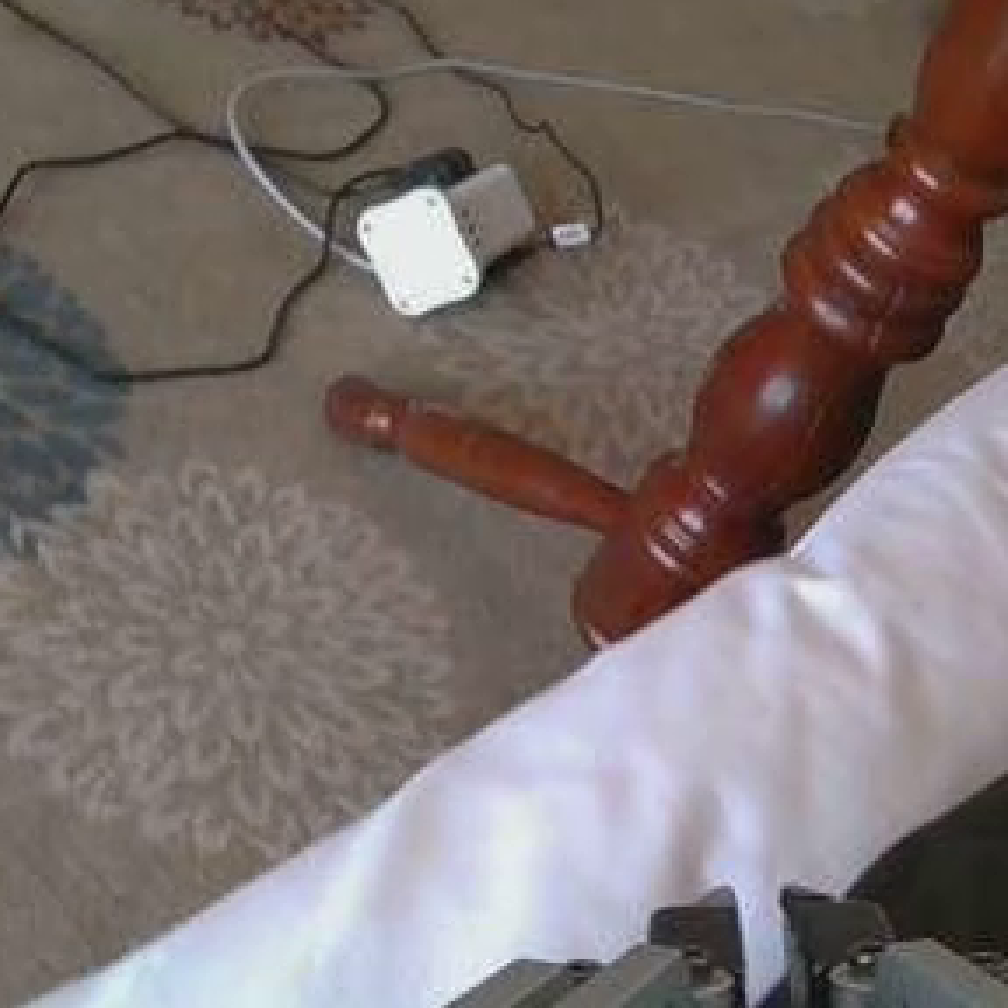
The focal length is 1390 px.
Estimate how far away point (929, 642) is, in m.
0.350
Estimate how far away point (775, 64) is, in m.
1.883
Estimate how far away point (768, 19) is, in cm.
196.3
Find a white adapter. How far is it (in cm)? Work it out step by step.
Location: (435, 243)
Edges: (430, 186), (474, 297)
Apparent size = sqrt((474 - 430)**2 + (297 - 186)**2) = 119 px
Real size ~ 10.2 cm
Distance from the camera = focal length * real size / apparent size = 1390 * 10.2 / 119 = 119.1 cm
